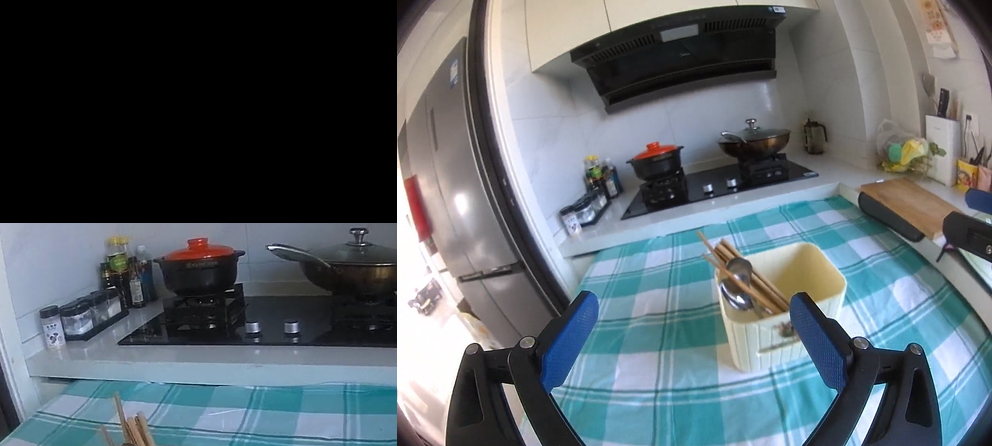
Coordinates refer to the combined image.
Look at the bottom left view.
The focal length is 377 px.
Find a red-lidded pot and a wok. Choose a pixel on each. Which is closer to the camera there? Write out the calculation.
Red-lidded pot: pixel (200, 270), depth ≈ 92.7 cm
Wok: pixel (362, 270), depth ≈ 76.6 cm
Depths: 76.6 < 92.7
Closer: wok
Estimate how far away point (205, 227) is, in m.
1.21
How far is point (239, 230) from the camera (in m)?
1.19
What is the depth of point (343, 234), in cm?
110.9
